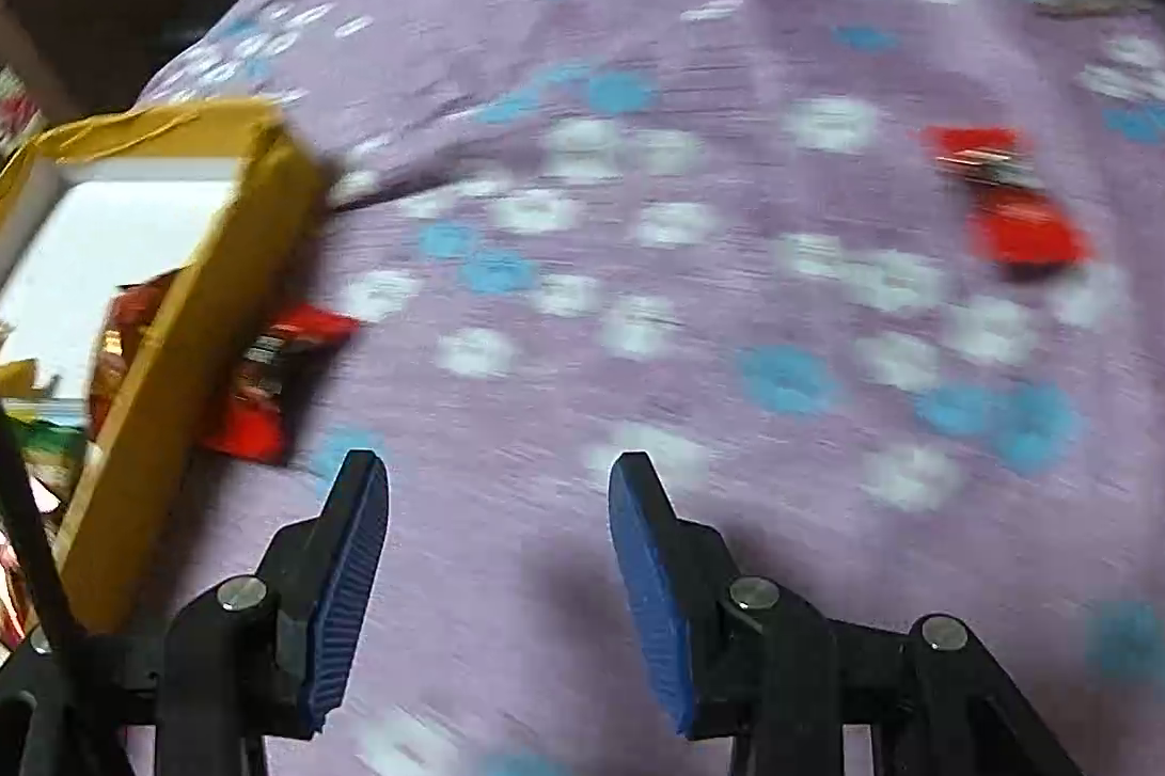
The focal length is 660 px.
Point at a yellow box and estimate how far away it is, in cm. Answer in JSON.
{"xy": [216, 305], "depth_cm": 21.1}
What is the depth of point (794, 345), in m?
0.16
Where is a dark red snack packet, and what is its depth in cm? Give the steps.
Position in the image: (276, 378)
Edges: (241, 362), (307, 398)
Apparent size = √((307 - 241)² + (398 - 362)²) = 75 px
Actual size ≈ 2.5 cm
Depth = focal length · actual size / apparent size = 660 · 2.5 / 75 = 22.0 cm
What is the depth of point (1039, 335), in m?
0.14
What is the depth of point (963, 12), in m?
0.20
